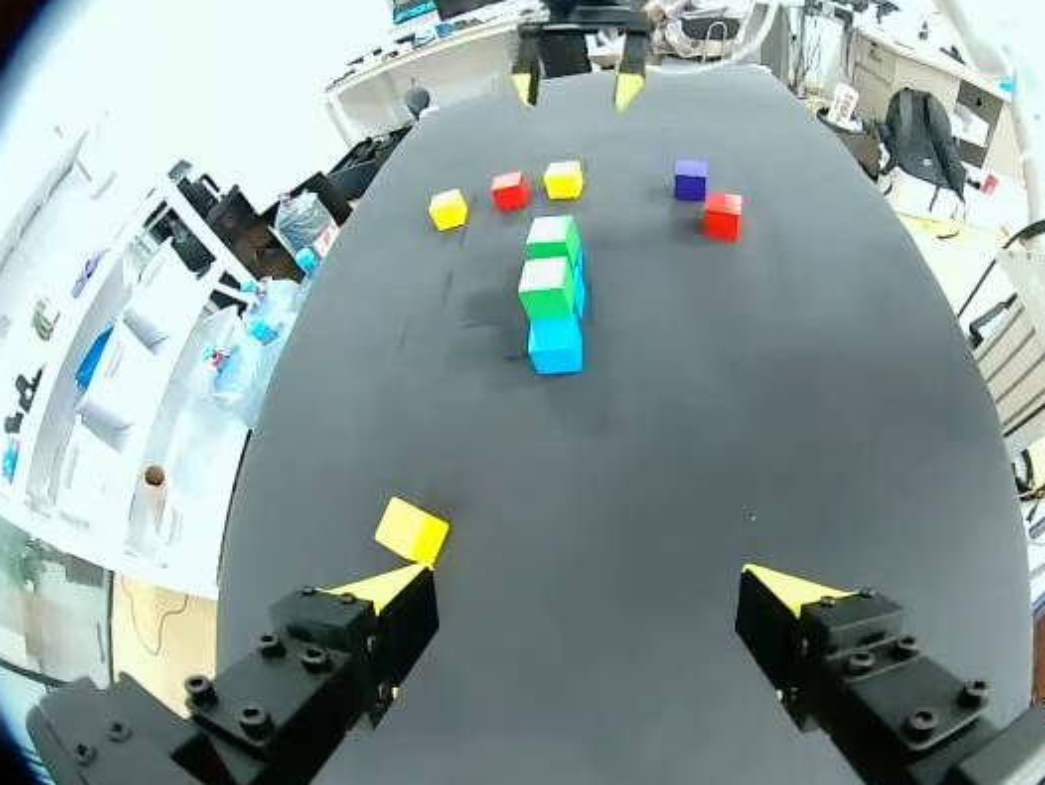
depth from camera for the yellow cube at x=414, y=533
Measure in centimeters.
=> approximately 22.4 cm
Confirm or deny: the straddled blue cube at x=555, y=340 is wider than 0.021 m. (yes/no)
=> yes
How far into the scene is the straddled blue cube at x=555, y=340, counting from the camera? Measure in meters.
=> approximately 0.268 m
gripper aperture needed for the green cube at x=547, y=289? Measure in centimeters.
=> approximately 3.4 cm
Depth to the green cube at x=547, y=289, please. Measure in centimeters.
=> approximately 25.0 cm
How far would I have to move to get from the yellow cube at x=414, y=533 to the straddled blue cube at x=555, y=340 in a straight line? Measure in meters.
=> approximately 0.149 m
